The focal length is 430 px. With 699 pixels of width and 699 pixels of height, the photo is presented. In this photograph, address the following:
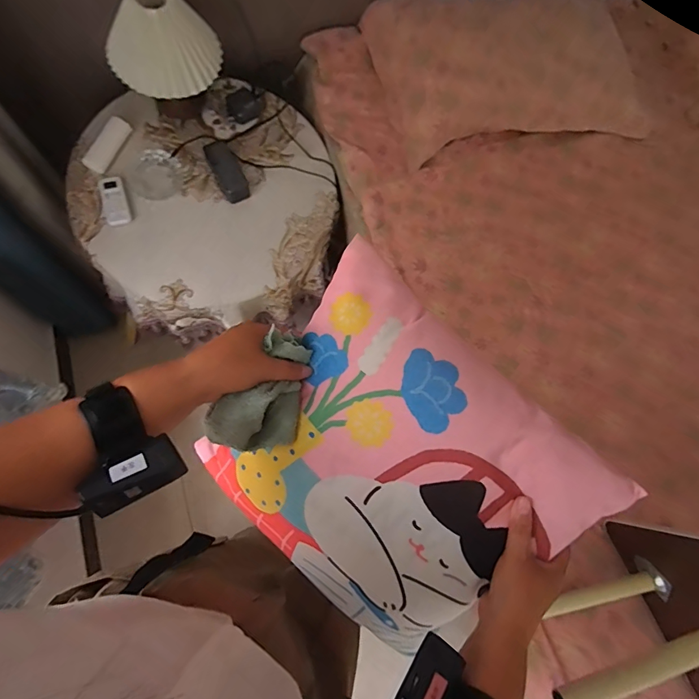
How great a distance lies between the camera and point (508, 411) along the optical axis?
0.40m

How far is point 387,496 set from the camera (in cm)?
41.1

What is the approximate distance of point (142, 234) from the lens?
96.6 cm

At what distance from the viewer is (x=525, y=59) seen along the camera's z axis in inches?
40.29

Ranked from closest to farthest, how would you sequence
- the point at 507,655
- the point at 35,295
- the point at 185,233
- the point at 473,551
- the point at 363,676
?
the point at 507,655 → the point at 473,551 → the point at 363,676 → the point at 185,233 → the point at 35,295

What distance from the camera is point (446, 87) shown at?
3.257 ft

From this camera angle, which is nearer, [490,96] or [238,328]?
[238,328]

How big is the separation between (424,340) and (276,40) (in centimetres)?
125.0

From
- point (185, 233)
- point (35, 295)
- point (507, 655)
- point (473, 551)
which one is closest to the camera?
point (507, 655)

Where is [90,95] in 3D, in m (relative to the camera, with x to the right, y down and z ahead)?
(-0.661, -0.649, 1.104)

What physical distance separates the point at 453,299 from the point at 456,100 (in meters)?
0.48

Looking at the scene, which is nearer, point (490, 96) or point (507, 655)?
point (507, 655)

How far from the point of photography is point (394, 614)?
17.53 inches

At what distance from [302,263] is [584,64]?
0.85m

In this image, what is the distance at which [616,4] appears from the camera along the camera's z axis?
4.400ft

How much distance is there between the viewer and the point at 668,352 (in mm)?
1002

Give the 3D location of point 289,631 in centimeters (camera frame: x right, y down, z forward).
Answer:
(-6.7, 31.4, 47.3)

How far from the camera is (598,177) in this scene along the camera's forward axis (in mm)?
1144

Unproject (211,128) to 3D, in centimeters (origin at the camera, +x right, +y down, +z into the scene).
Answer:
(-34.2, -54.7, 106.4)

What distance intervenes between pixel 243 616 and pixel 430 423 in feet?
0.91

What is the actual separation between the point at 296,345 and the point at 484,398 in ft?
0.62

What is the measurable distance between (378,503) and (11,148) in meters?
1.12

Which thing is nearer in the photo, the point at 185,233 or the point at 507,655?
the point at 507,655
